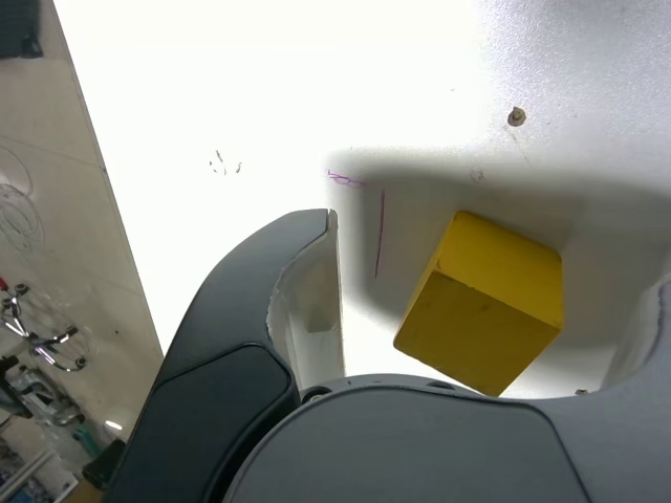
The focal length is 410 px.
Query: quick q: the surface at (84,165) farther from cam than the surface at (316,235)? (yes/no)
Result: yes
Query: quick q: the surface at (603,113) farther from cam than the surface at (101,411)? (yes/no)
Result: no
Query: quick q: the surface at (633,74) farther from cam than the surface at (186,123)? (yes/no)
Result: no
